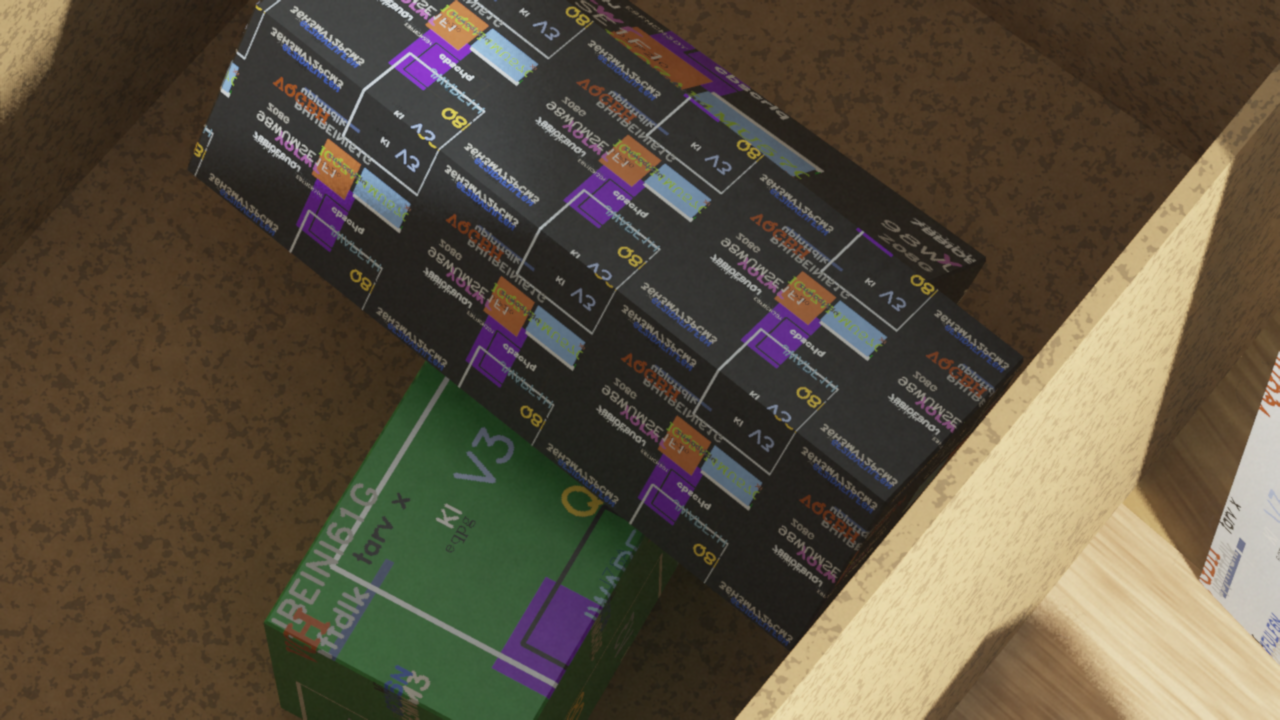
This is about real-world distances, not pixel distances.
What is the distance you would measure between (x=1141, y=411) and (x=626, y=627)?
0.153 meters

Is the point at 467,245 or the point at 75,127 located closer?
the point at 467,245

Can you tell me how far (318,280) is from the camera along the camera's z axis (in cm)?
133.8

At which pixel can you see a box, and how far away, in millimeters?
(609, 279), 1171 millimeters

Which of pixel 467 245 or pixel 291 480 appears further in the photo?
pixel 291 480

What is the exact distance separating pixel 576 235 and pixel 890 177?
197 millimetres

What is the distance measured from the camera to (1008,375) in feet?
3.938

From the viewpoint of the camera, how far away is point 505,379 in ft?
3.968

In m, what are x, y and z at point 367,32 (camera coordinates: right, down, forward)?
(-0.070, -0.084, 1.197)

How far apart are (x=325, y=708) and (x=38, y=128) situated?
0.598 ft

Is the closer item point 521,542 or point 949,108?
point 521,542

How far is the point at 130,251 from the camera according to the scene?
1.341m

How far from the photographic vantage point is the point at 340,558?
122.8 centimetres

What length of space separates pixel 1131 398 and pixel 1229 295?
0.167 feet

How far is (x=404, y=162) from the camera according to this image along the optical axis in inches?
46.80

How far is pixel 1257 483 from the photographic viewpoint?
122.1cm

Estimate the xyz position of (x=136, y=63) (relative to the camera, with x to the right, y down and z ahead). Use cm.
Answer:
(-14.4, -8.5, 132.9)

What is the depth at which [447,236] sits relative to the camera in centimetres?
119.4
